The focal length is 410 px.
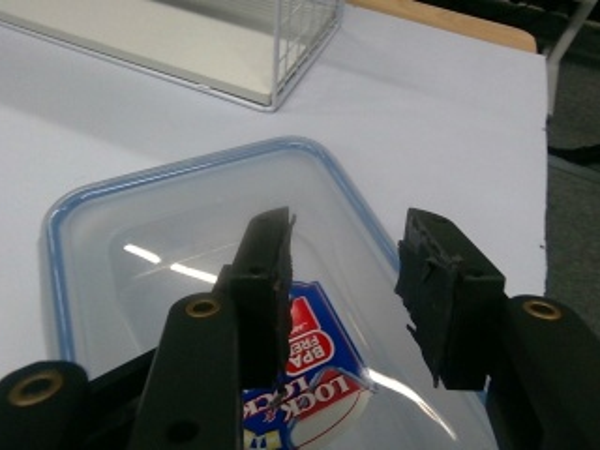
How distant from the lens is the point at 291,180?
27.3 cm

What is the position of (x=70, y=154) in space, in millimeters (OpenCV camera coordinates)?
(-152, -47, 272)

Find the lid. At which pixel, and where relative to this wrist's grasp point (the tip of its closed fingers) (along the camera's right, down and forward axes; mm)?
(194, 225), offset (-74, -6, 133)

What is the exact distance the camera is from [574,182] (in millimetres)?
1176

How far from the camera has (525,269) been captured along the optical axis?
0.244 m

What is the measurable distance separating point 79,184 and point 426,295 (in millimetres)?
240

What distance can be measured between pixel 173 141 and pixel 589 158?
133.1 cm

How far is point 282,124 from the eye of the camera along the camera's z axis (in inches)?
12.02

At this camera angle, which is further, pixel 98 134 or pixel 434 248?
pixel 98 134

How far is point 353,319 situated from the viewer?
217 mm

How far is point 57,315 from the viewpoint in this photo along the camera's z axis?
0.676 feet

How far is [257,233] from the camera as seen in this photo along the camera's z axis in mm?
93

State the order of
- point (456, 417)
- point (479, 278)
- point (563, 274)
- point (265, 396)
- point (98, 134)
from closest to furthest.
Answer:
point (479, 278)
point (265, 396)
point (456, 417)
point (98, 134)
point (563, 274)

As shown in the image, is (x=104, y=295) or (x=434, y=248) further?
(x=104, y=295)

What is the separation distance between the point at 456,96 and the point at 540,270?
172 millimetres

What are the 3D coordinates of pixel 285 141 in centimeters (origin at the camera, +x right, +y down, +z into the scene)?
(-1.0, -6.0, 29.6)

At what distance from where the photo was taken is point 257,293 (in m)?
0.076

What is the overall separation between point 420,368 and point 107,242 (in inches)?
7.24
